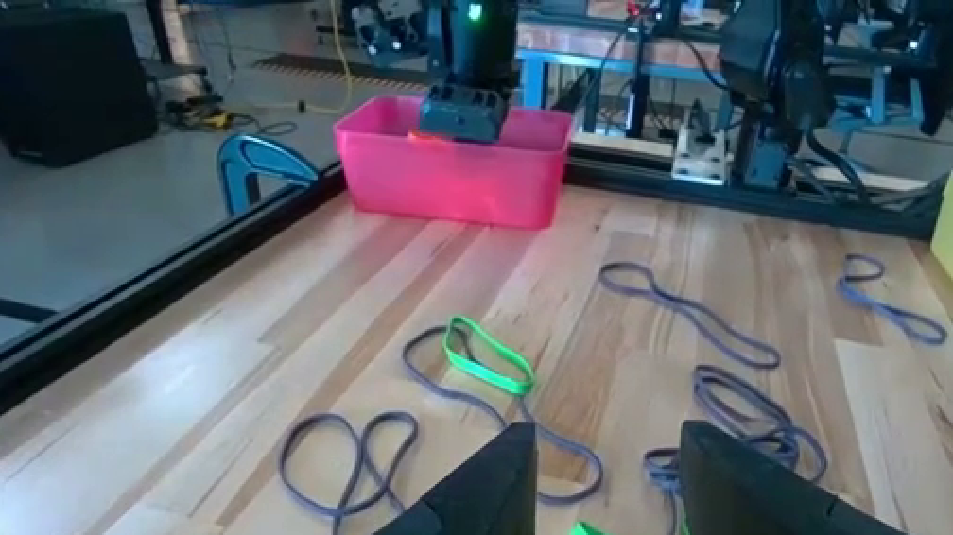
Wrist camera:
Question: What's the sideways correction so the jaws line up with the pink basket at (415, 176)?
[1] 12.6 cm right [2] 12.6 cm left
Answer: [2]

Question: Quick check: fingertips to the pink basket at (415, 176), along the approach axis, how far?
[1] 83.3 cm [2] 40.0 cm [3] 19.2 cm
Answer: [2]

